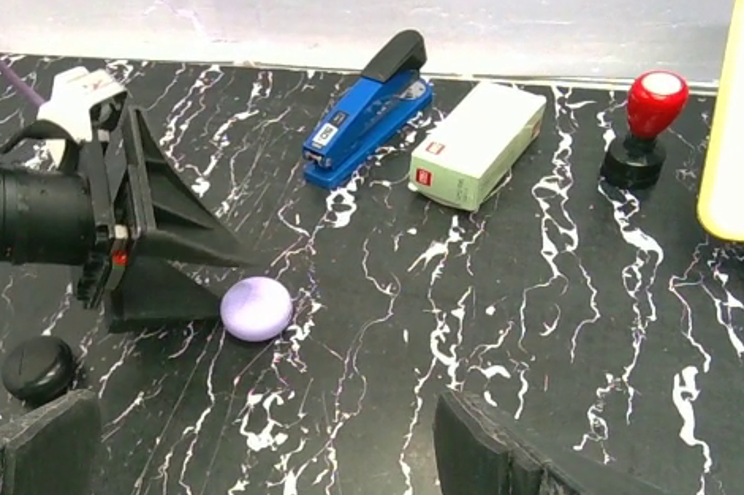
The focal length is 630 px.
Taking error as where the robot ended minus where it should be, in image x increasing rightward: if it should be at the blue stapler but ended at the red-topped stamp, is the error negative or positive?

positive

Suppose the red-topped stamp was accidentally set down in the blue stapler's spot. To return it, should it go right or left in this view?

right

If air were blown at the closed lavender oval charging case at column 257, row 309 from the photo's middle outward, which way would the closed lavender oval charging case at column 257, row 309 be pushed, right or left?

left

